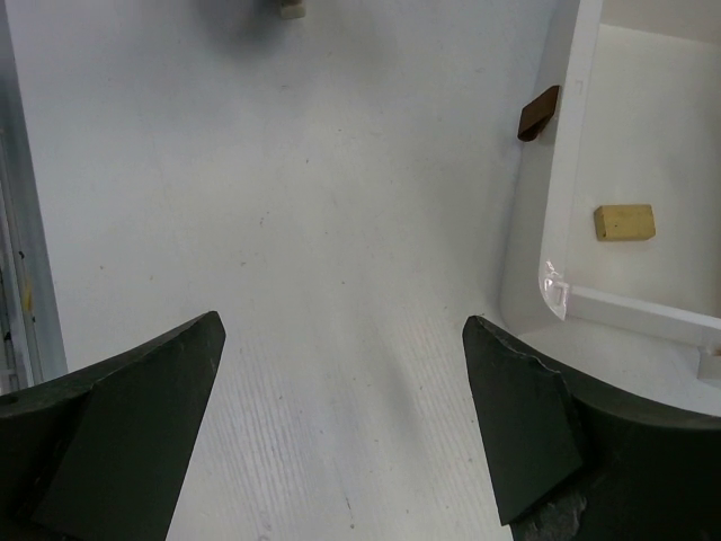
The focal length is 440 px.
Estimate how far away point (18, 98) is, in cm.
35.0
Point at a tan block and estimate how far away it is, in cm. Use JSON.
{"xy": [620, 222], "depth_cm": 28.8}
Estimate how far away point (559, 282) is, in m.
0.224
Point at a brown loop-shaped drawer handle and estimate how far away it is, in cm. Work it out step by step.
Position in the image: (539, 112)
Endpoints: (518, 138), (559, 86)
Size in pixels = √((559 − 518)² + (138 − 86)²) = 66 px
Actual size ≈ 3.9 cm
Depth = focal length × actual size ÷ size in pixels = 440 × 3.9 ÷ 66 = 26.0 cm
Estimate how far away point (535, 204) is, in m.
0.261
